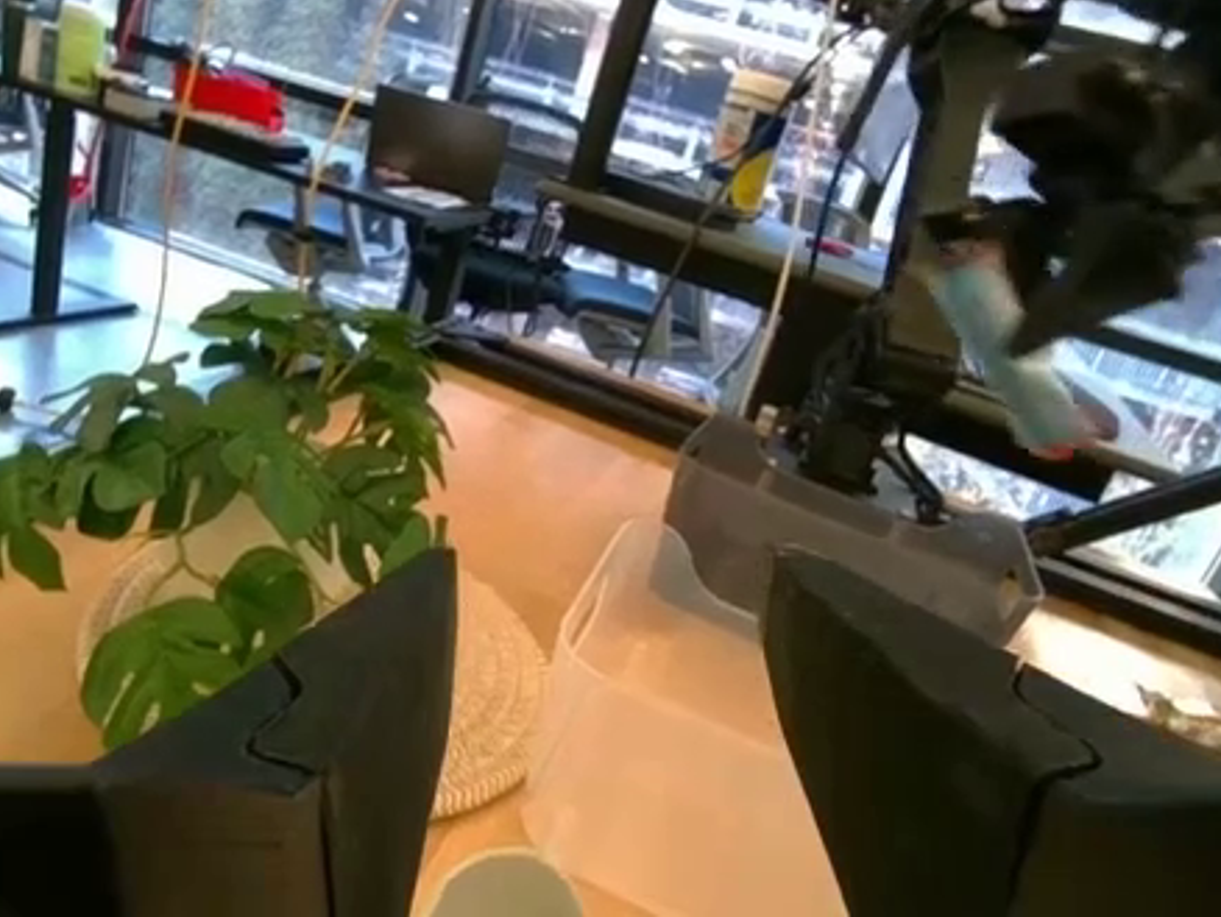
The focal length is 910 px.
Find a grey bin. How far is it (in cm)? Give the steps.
Location: (751, 511)
Opposite edges: (672, 489), (1020, 618)
Span in pixels = √((1020 - 672)² + (618 - 489)²) = 371 px
Actual span ≈ 18.5 cm
Distance from the camera = focal length · actual span / span in pixels = 910 · 18.5 / 371 = 45.4 cm
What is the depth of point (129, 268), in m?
3.474
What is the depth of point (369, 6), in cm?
315.3
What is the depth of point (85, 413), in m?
0.328
